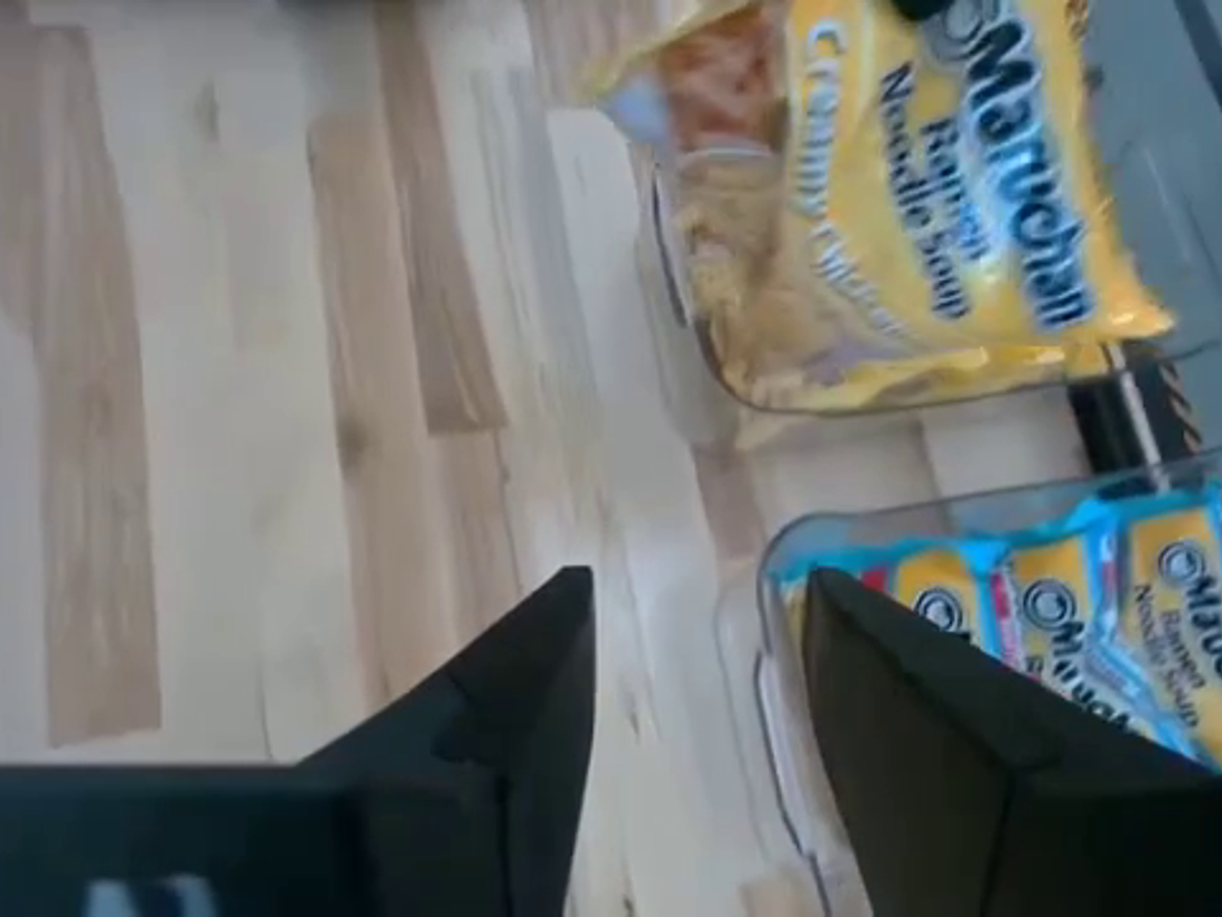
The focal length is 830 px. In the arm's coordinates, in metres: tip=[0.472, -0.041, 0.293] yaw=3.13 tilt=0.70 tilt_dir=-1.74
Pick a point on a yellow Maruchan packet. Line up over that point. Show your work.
Yellow Maruchan packet: at (1187, 625)
Where the gripper would land: (563, 706)
Offset right in the picture ≈ 0.285 m
Offset up in the picture ≈ 0.034 m
Picture right, in the arm's axes = (cos(yaw), sin(yaw)) = (cos(3.13), sin(3.13)) = (-1.000, 0.012)
Picture up, in the arm's axes = (-sin(yaw), cos(yaw)) = (-0.012, -1.000)
Move = offset right · picture right + offset up · picture up = 0.285 · (-1.000, 0.012) + 0.034 · (-0.012, -1.000) = (-0.285, -0.031) m
Goal = tip + move = (0.472, -0.041) + (-0.285, -0.031) = (0.187, -0.072) m
Distance to move = √((-0.285)² + (-0.031)²) = 0.287 m
Already lined up (within 0.02 m)? 0.287 ≥ 0.02, so no
